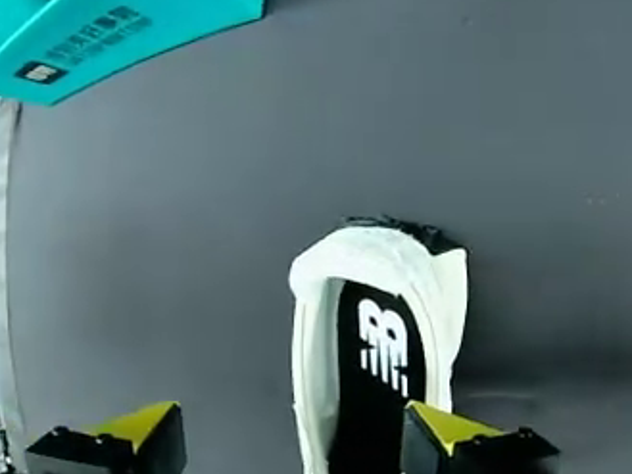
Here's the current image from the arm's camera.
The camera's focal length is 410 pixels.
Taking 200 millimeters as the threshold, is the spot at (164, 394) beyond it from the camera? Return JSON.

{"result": true}

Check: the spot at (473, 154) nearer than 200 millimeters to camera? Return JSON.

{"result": false}

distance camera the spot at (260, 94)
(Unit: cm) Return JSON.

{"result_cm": 31}

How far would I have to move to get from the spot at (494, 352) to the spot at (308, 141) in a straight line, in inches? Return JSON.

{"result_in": 8}

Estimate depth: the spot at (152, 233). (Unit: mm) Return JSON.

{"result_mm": 358}

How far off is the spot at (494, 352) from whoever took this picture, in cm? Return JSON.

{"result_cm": 24}

